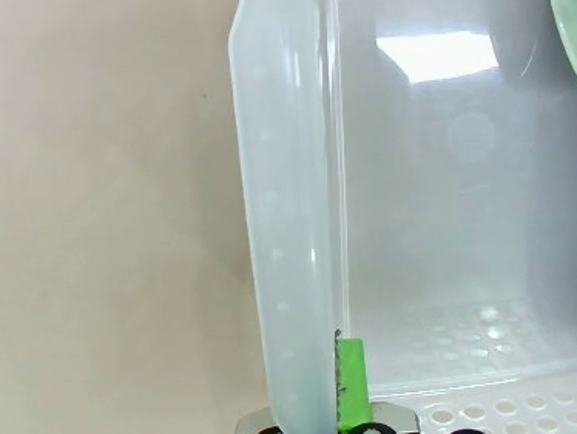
Depth reading at point 133,37 (millimeters)?
=> 161 mm.
So how far away from us is point 457,286 in this picture (millimeters)?
=> 192 mm.
How long would a straight line from point 457,286 to point 22,315 be (millimeters)?
=> 167 mm.
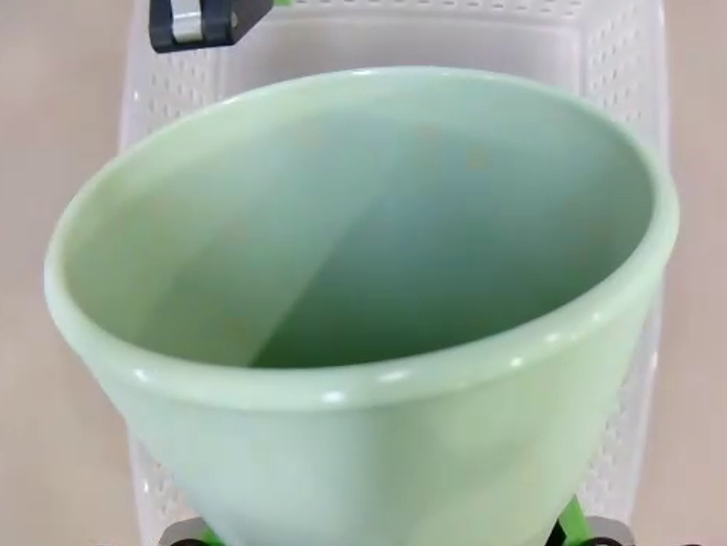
Depth reading at point 692,264 (millimeters)?
=> 257 mm.
So how far away from us is point 680,440 in this picture (millimeters)?
=> 261 mm.
How long would a straight line from point 517,72 to the basket located at 622,19 be (millimeters)?
=> 69 mm.
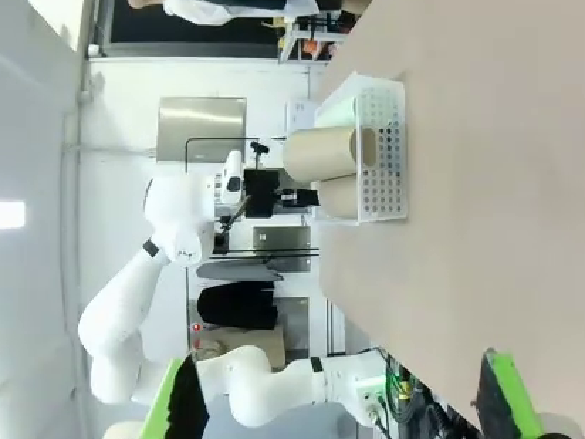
Depth reading at the basket located at 379,148 (millimeters)?
=> 674 mm.
So how far away from us is point 102,117 in this picture (millimeters)?
=> 4115 mm.
How long would a straight line from point 351,404 to the basket located at 379,148 be (millimeters)?
=> 726 mm.
